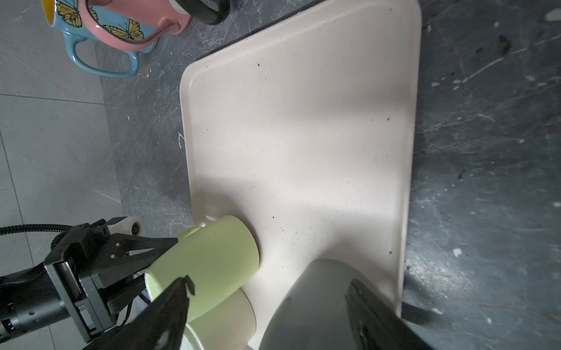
To carry something from the green mug near 206,260 over to the grey mug near 319,303, which direction in the camera image does the arm travel, left or right?
Right.
Is the sign of range_to(the green mug near 206,260) minus range_to(the grey mug near 319,303) negative or positive?
Positive.
In a re-render with exponential distance fog, which would show stronger contrast, the grey mug near 319,303 or the green mug near 206,260?
The grey mug.
Swiping on a touchscreen showing this image from the green mug near 206,260 straight over to the grey mug near 319,303, would the swipe go right or left?
Right.
